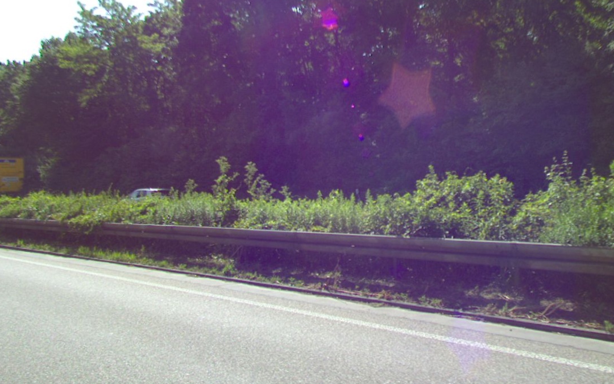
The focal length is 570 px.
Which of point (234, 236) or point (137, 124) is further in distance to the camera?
point (137, 124)

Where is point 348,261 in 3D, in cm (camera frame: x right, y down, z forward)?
(71, 112, 946)

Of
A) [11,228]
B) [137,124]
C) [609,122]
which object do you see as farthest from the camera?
[137,124]

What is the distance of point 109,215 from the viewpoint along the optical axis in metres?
15.3

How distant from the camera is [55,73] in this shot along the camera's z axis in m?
61.5

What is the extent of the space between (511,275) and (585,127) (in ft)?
58.2

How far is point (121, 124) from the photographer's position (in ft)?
193

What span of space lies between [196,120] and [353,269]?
47.7 m

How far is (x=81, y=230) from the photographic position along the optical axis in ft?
51.1

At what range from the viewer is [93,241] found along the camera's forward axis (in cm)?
1510

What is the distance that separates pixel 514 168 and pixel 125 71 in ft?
143

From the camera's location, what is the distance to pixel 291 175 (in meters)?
35.8

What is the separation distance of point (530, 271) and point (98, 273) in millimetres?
8825

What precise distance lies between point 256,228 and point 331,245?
225 centimetres

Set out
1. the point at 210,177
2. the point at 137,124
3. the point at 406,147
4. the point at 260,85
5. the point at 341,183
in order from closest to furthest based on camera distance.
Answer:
the point at 406,147 → the point at 341,183 → the point at 260,85 → the point at 210,177 → the point at 137,124

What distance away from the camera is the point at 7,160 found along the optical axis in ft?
262

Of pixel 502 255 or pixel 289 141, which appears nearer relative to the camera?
pixel 502 255

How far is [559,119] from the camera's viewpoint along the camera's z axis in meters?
23.1

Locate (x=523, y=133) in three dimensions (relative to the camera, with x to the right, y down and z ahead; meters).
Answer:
(9.68, -2.52, 24.42)

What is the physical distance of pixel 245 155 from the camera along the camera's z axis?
38.0 m

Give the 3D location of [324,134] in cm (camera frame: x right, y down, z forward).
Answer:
(101, -305, 3119)

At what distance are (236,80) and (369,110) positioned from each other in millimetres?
14447

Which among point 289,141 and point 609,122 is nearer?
point 609,122
